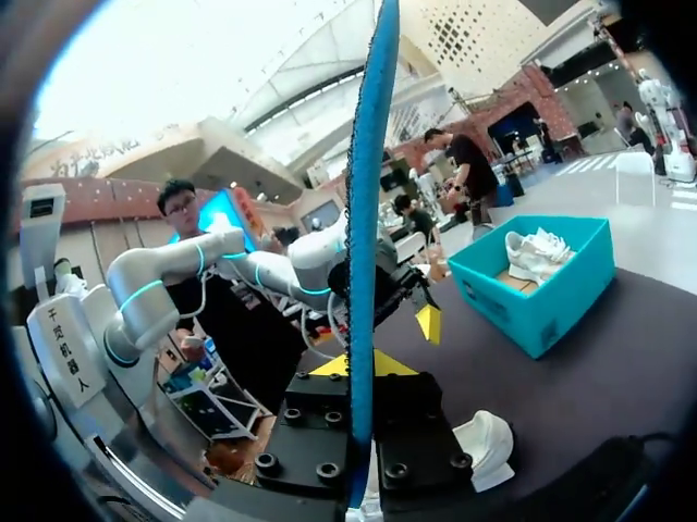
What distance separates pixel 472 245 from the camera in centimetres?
62.1

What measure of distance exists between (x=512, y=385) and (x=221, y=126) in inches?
277.86

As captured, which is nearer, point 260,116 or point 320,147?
point 260,116

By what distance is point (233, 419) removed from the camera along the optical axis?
142.9 cm

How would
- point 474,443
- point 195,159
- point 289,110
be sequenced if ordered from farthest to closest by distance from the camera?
1. point 289,110
2. point 195,159
3. point 474,443

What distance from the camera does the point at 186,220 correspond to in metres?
0.704

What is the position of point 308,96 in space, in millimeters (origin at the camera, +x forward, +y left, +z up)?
(5587, 1763, 5392)

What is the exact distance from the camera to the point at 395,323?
29.96 inches

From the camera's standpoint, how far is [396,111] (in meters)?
6.059

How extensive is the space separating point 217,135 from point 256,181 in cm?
221.0

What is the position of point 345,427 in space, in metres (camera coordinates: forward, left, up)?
(0.061, 0.006, -0.052)

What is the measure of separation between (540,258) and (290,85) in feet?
23.801

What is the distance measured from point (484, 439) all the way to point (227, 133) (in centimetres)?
697.3

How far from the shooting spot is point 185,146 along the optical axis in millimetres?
3490

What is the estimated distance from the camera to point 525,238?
478mm

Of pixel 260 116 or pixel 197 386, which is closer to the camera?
pixel 197 386

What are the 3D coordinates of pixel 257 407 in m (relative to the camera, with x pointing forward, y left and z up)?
(1.787, 1.065, -1.394)

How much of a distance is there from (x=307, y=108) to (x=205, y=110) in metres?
3.418

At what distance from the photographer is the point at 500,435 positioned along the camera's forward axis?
0.161m

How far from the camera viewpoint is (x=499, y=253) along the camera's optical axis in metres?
0.625

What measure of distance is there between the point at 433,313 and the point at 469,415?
0.747 ft

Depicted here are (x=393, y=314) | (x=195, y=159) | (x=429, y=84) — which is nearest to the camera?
(x=393, y=314)

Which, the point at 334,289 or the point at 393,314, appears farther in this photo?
the point at 393,314
